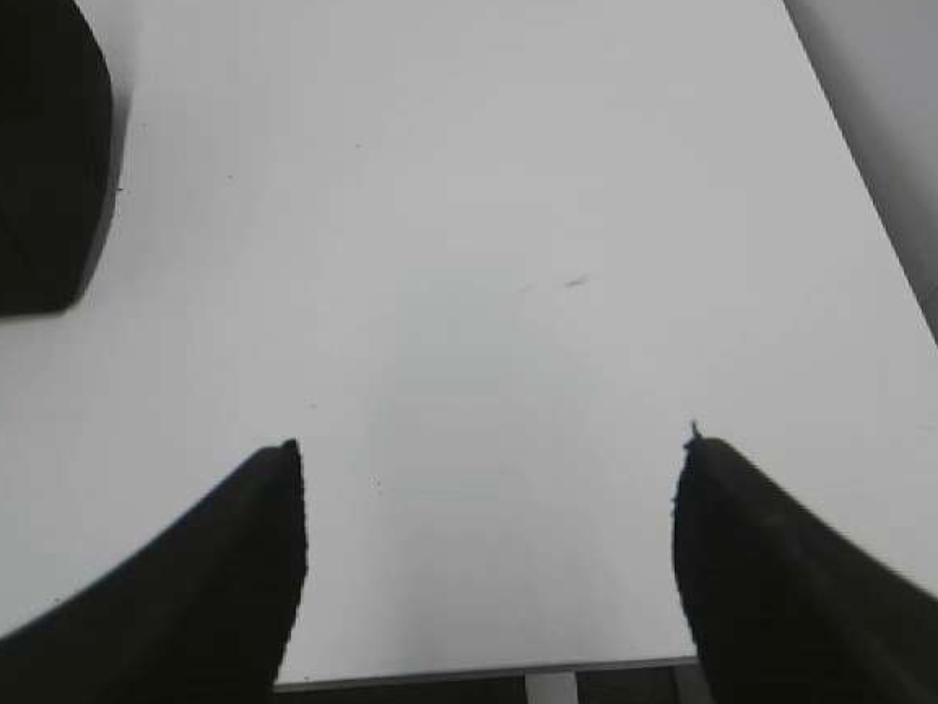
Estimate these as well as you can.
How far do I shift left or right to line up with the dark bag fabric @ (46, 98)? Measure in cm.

left: 19.1 cm

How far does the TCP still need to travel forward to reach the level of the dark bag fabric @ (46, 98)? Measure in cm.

27.0 cm

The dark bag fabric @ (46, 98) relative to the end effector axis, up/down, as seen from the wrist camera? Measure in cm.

up: 2.4 cm

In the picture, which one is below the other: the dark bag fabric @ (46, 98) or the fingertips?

the fingertips

